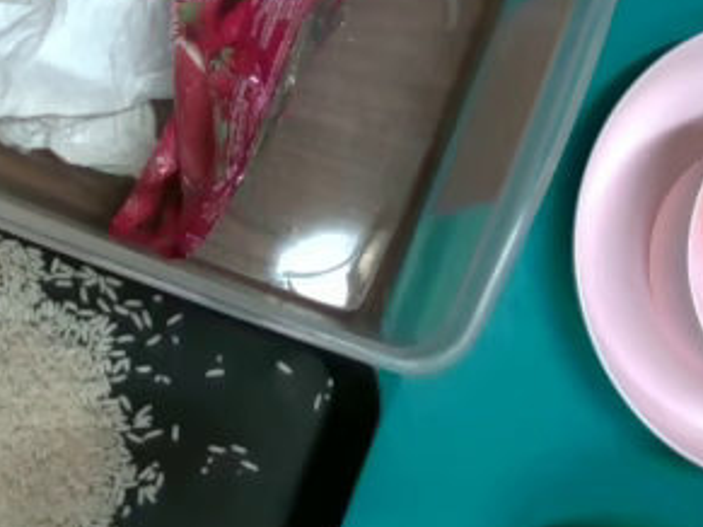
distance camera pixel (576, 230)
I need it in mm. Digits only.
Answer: 313
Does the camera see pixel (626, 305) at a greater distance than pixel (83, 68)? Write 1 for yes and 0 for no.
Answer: 1
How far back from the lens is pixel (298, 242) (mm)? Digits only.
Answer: 306
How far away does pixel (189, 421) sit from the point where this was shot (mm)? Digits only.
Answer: 293
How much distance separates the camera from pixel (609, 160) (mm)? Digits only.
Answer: 320
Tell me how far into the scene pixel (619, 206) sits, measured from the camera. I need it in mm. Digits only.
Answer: 321
